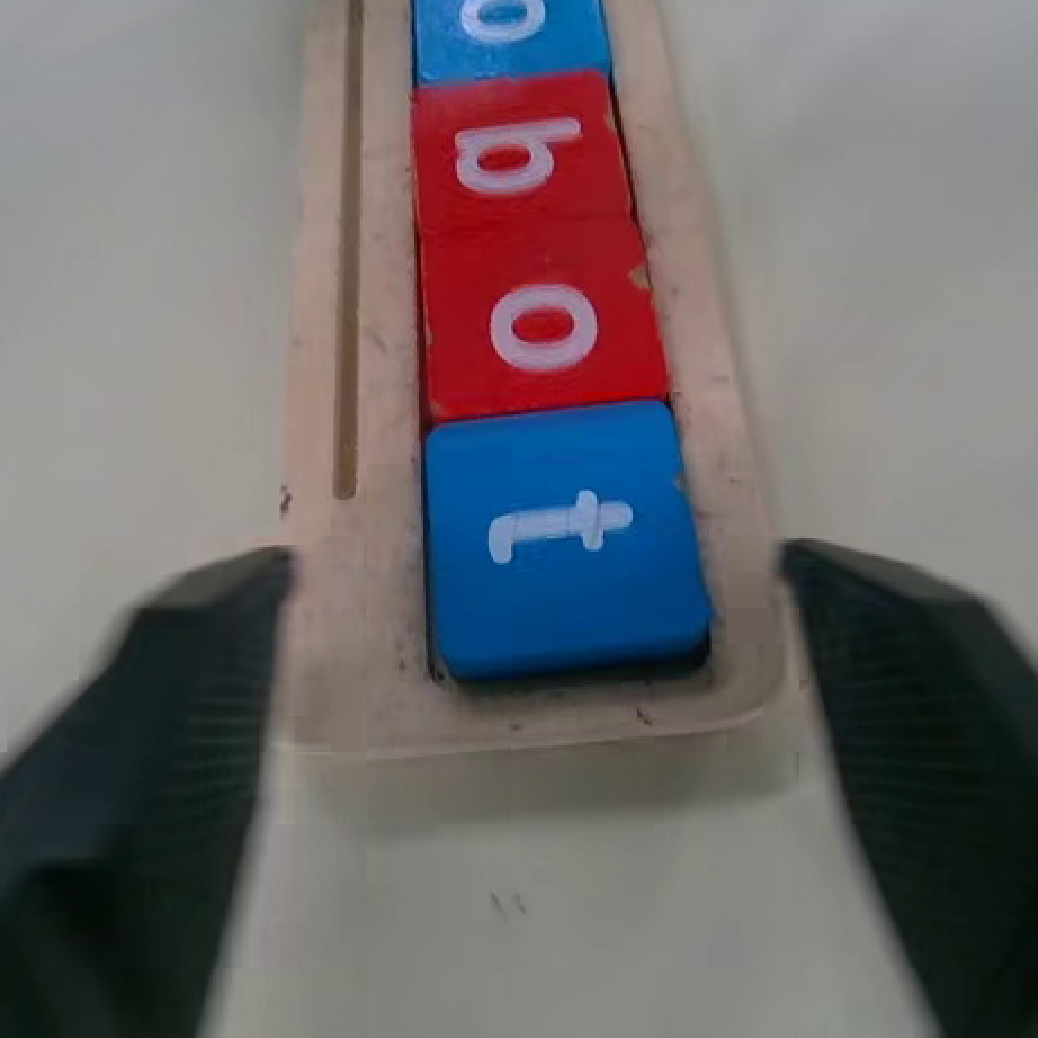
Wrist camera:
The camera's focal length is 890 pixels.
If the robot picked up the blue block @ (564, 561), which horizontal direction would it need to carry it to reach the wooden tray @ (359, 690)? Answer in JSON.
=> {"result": "left"}
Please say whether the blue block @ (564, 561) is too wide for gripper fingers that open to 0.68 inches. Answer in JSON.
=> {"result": true}
